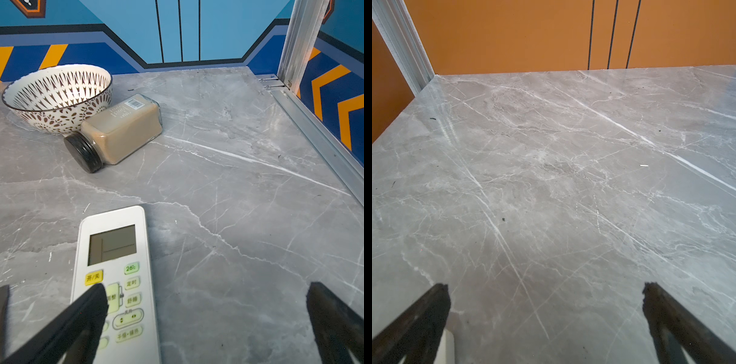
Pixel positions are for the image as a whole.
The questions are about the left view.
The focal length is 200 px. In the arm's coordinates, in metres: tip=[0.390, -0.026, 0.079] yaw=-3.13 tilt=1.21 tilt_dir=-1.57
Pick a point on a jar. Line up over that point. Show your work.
Jar: pixel (124, 129)
Where the gripper would land: (202, 323)
Gap right in the picture ≈ -0.088 m
Gap up in the picture ≈ 0.162 m
Picture right, in the arm's axes = (cos(yaw), sin(yaw)) = (cos(-3.13), sin(-3.13)) = (-1.000, -0.012)
Picture up, in the arm's axes = (-sin(yaw), cos(yaw)) = (0.012, -1.000)
Move = gap right × picture right + gap up × picture up = -0.088 × (-1.000, -0.012) + 0.162 × (0.012, -1.000) = (0.090, -0.161) m
Target = tip + move = (0.390, -0.026) + (0.090, -0.161) = (0.480, -0.187) m
Length of the move = √(0.090² + (-0.161)²) = 0.184 m
Already lined up (within 0.02 m)? 0.184 ≥ 0.02, so no
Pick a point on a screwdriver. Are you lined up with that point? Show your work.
Screwdriver: pixel (3, 302)
Where the gripper would land: (202, 323)
Gap right in the picture ≈ -0.146 m
Gap up in the picture ≈ 0.011 m
Picture right, in the arm's axes = (cos(yaw), sin(yaw)) = (cos(-3.13), sin(-3.13)) = (-1.000, -0.012)
Picture up, in the arm's axes = (-sin(yaw), cos(yaw)) = (0.012, -1.000)
Move = gap right × picture right + gap up × picture up = -0.146 × (-1.000, -0.012) + 0.011 × (0.012, -1.000) = (0.146, -0.009) m
Target = tip + move = (0.390, -0.026) + (0.146, -0.009) = (0.536, -0.035) m
Length of the move = √(0.146² + (-0.009)²) = 0.146 m
Lined up (within 0.02 m)? 0.146 ≥ 0.02, so no
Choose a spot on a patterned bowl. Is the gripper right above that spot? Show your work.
Patterned bowl: pixel (48, 121)
Where the gripper would land: (202, 323)
Gap right in the picture ≈ -0.164 m
Gap up in the picture ≈ 0.159 m
Picture right, in the arm's axes = (cos(yaw), sin(yaw)) = (cos(-3.13), sin(-3.13)) = (-1.000, -0.012)
Picture up, in the arm's axes = (-sin(yaw), cos(yaw)) = (0.012, -1.000)
Move = gap right × picture right + gap up × picture up = -0.164 × (-1.000, -0.012) + 0.159 × (0.012, -1.000) = (0.166, -0.157) m
Target = tip + move = (0.390, -0.026) + (0.166, -0.157) = (0.556, -0.183) m
Length of the move = √(0.166² + (-0.157)²) = 0.228 m
Lined up (within 0.02 m)? 0.228 ≥ 0.02, so no
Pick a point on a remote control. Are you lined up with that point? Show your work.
Remote control: pixel (114, 252)
Where the gripper would land: (202, 323)
Gap right in the picture ≈ -0.071 m
Gap up in the picture ≈ 0.042 m
Picture right, in the arm's axes = (cos(yaw), sin(yaw)) = (cos(-3.13), sin(-3.13)) = (-1.000, -0.012)
Picture up, in the arm's axes = (-sin(yaw), cos(yaw)) = (0.012, -1.000)
Move = gap right × picture right + gap up × picture up = -0.071 × (-1.000, -0.012) + 0.042 × (0.012, -1.000) = (0.072, -0.041) m
Target = tip + move = (0.390, -0.026) + (0.072, -0.041) = (0.462, -0.067) m
Length of the move = √(0.072² + (-0.041)²) = 0.083 m
Lined up (within 0.02 m)? 0.083 ≥ 0.02, so no
